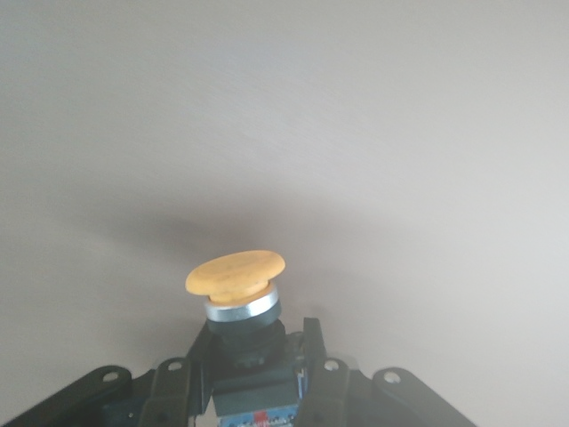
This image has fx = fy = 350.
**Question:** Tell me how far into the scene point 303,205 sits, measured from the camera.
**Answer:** About 17.7 cm from the camera.

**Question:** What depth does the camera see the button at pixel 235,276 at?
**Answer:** Somewhere near 12.7 cm.

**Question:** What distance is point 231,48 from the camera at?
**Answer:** Roughly 16.7 cm.

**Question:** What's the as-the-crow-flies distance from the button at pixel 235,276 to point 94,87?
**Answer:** approx 12.0 cm

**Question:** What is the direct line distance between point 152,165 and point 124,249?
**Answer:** Around 4.6 cm, point to point.

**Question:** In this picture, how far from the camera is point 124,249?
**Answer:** The camera is 17.7 cm from point 124,249.

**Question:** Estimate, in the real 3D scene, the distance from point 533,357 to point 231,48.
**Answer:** Around 23.1 cm, point to point.

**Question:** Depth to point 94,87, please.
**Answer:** Roughly 16.7 cm.

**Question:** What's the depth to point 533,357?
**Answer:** Estimated at 18.9 cm.

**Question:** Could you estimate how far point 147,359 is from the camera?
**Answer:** That's 18.4 cm.

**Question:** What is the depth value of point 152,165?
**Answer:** Close to 17.2 cm.

